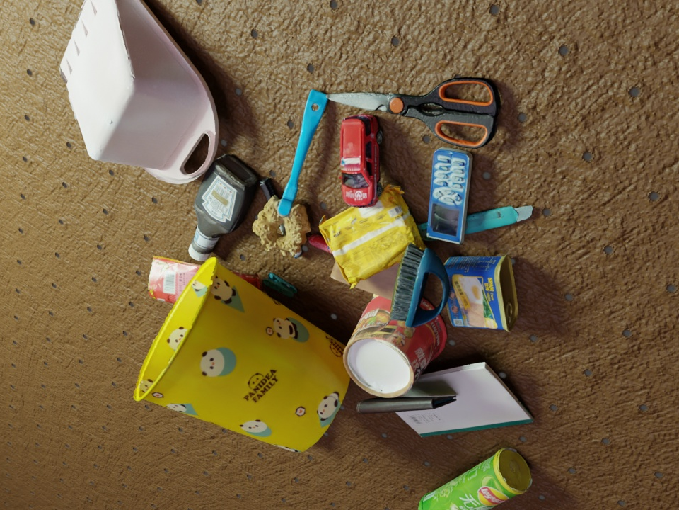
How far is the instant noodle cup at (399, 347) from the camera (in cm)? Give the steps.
Edges: (436, 315), (396, 397)
Real span ≈ 13.3 cm
Span in the image = √((436 − 396)² + (397 − 315)²) = 91 px
Focal length ≈ 650 px
Depth = focal length × real span / span in the image = 650 × 13.3 / 91 = 95.0 cm
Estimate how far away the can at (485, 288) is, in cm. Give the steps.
Edges: (481, 256), (481, 328)
Real span ≈ 9.7 cm
Span in the image = 328 − 256 = 72 px
Depth = focal length × real span / span in the image = 650 × 9.7 / 72 = 87.6 cm
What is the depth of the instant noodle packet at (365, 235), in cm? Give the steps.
Edges: (333, 256), (411, 214)
Real span ≈ 12.1 cm
Span in the image = √((411 − 333)² + (256 − 214)²) = 89 px
Depth = focal length × real span / span in the image = 650 × 12.1 / 89 = 88.4 cm
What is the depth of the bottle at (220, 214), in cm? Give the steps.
Edges: (242, 161), (193, 259)
Real span ≈ 16.9 cm
Span in the image = √((242 − 193)² + (259 − 161)²) = 110 px
Depth = focal length × real span / span in the image = 650 × 16.9 / 110 = 99.9 cm
